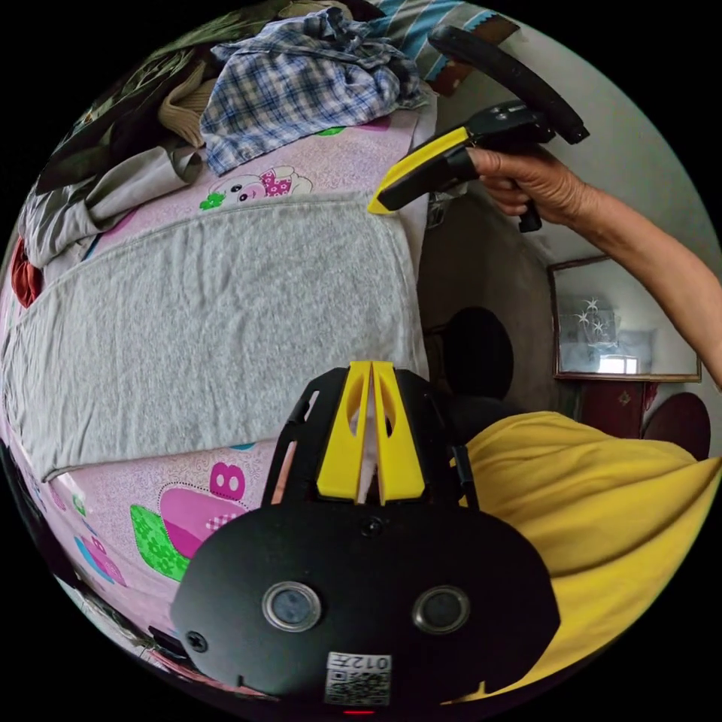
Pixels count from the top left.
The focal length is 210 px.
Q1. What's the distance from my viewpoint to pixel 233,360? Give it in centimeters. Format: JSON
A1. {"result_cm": 21.8}

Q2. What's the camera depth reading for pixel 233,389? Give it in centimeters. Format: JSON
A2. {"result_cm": 21.8}

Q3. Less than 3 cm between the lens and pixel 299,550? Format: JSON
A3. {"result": false}

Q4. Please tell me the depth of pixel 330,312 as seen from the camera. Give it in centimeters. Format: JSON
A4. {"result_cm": 25.3}

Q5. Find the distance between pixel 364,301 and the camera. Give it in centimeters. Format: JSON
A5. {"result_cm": 26.7}

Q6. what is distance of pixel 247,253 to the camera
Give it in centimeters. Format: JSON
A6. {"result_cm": 22.7}

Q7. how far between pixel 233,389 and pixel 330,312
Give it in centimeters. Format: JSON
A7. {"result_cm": 14.8}

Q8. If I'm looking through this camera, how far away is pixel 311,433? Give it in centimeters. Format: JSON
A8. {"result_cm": 8.0}

